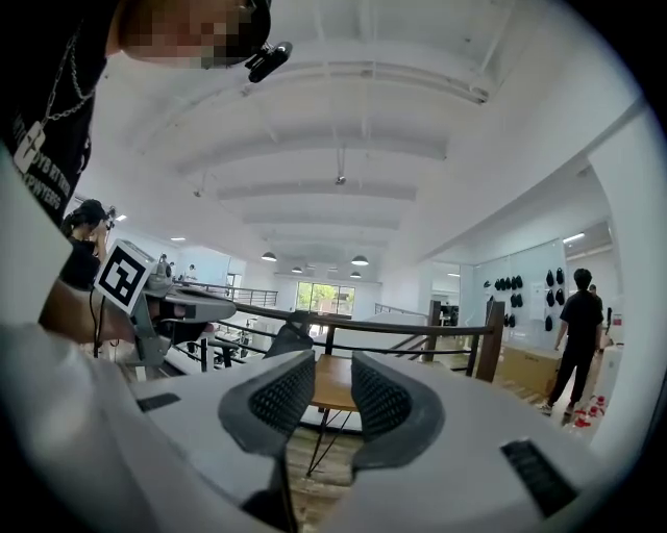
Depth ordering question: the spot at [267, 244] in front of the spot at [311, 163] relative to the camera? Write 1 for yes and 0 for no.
0
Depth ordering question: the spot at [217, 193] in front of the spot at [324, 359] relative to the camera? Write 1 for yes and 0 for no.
0
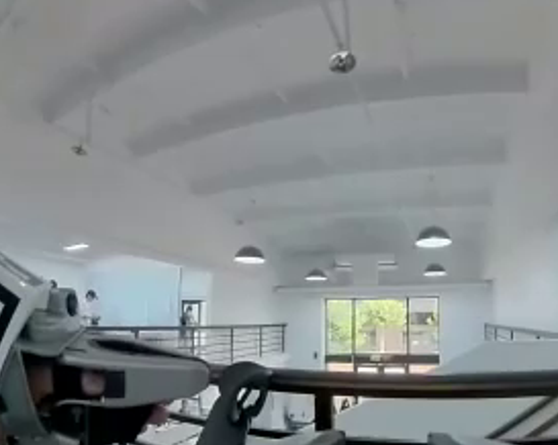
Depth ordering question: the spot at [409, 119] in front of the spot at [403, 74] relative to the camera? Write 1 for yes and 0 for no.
0
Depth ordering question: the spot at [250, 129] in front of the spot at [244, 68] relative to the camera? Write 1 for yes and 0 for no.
0
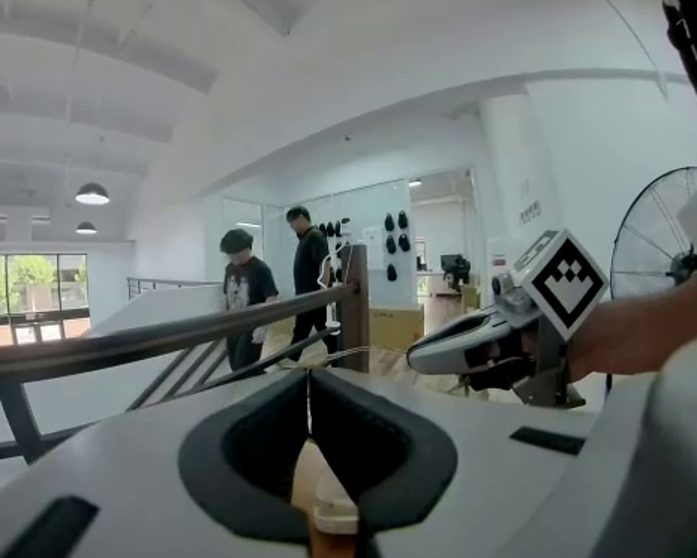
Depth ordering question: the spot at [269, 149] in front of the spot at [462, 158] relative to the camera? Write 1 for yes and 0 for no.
1
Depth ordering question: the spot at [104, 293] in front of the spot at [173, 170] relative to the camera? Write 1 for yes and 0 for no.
0
